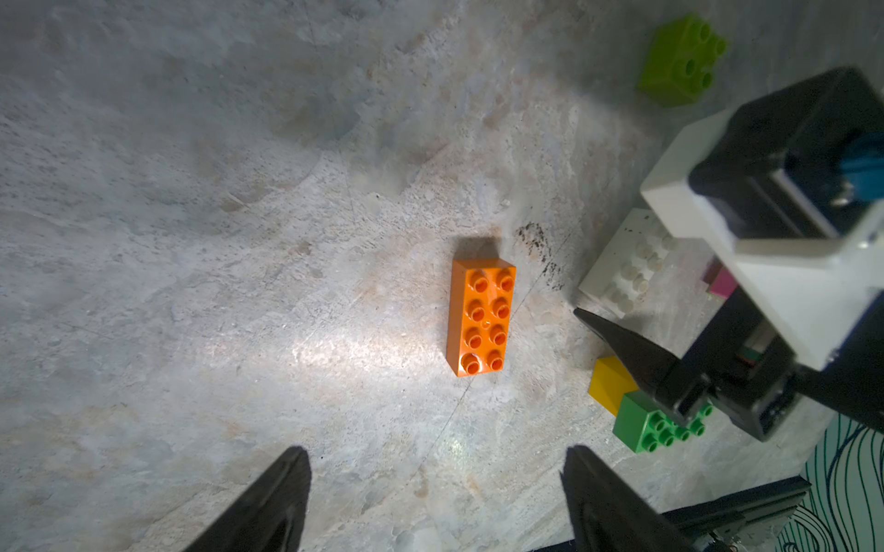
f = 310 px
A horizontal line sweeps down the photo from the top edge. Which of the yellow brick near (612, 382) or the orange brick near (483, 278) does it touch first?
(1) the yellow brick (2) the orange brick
2

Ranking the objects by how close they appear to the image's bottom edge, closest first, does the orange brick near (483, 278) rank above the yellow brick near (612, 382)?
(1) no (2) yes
1

